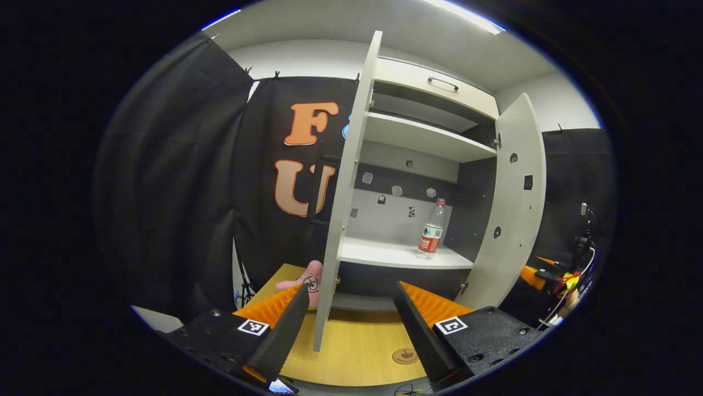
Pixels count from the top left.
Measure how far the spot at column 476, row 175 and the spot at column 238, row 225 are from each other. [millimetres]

about 1189 mm

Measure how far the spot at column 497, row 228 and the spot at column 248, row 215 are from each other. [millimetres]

about 1106 mm

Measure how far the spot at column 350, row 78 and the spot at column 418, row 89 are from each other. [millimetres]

about 652 mm

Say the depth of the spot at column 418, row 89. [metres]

about 0.435 m

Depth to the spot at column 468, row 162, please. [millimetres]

about 644 mm

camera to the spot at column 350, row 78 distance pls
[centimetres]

about 84.4 cm

